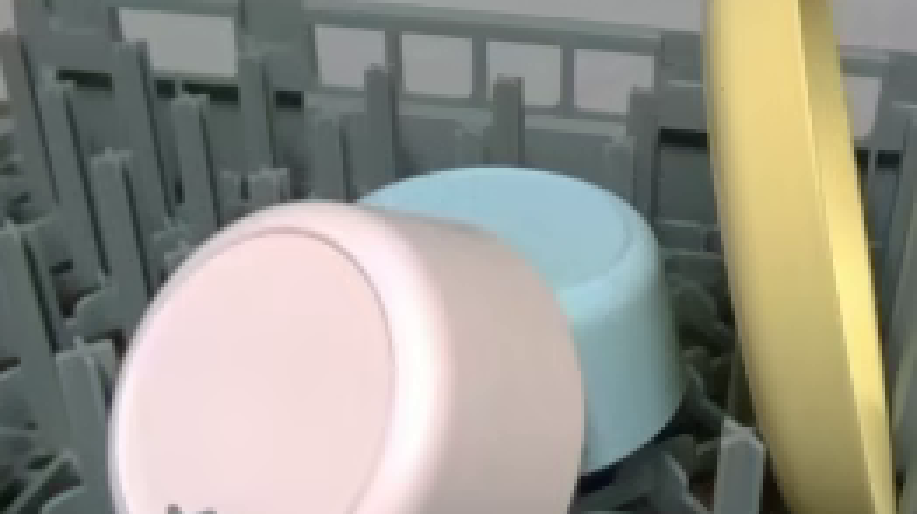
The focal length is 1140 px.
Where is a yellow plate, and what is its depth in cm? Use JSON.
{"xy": [785, 166], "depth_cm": 22.3}
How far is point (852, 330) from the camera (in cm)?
23.9
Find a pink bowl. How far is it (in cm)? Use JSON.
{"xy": [348, 403], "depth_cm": 24.6}
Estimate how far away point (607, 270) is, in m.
0.316
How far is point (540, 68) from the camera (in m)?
0.495
